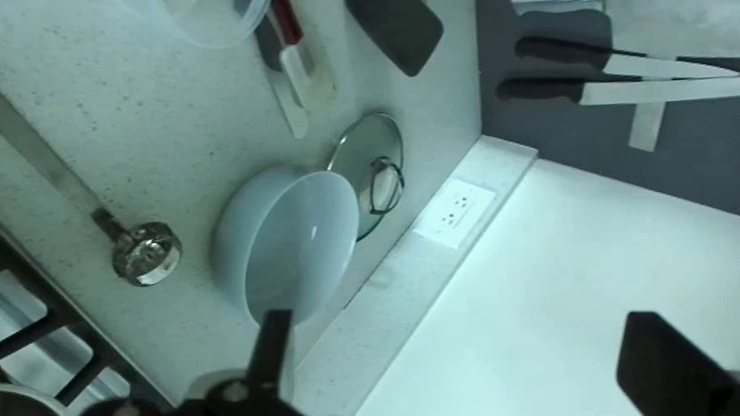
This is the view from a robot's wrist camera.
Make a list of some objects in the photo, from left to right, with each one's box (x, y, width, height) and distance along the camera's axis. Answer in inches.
1. white bowl: [212, 166, 147, 159]; 27.0 in
2. white electrical outlet: [413, 178, 82, 71]; 37.2 in

